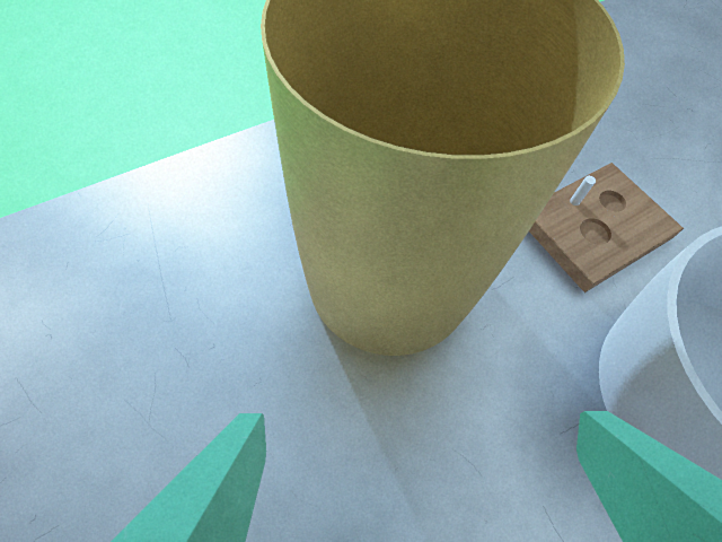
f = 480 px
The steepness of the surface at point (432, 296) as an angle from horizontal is 88°.
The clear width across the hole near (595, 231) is 2.0 cm.
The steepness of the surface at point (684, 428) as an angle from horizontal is 87°.
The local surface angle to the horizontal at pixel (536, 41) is 90°.
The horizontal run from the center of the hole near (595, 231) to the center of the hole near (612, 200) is 3.0 cm.
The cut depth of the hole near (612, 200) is 0.4 cm.
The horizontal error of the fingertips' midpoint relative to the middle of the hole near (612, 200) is 23.5 cm.
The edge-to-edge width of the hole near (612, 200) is 1.7 cm.
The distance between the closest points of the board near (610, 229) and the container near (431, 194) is 4.7 cm.
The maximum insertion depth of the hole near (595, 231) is 0.4 cm.
